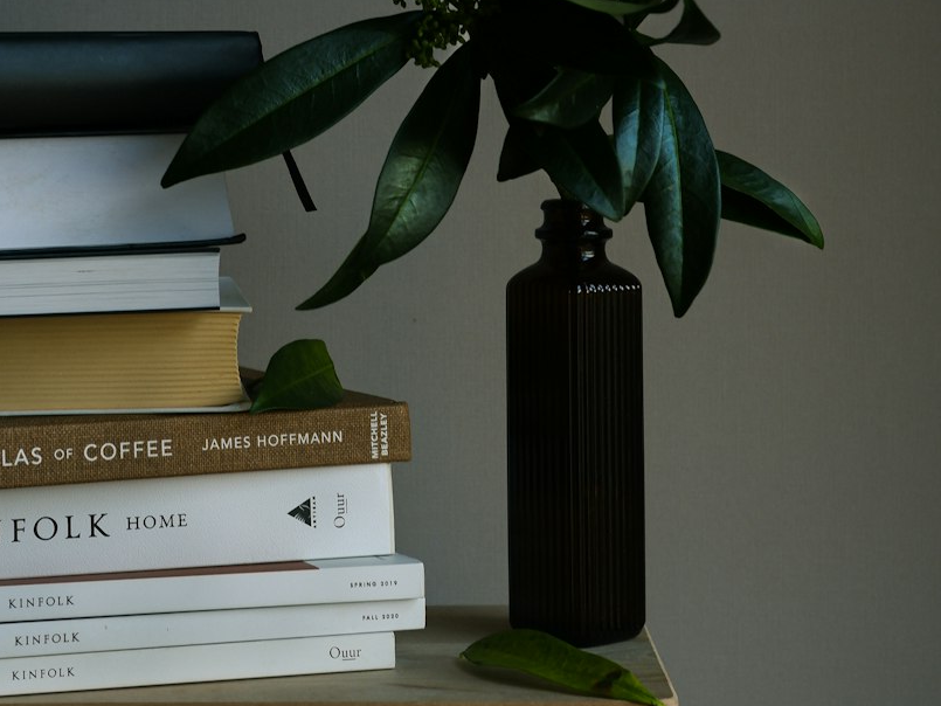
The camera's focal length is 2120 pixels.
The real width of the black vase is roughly fifty-three millimetres.
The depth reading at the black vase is eight hundred thirty-six millimetres.
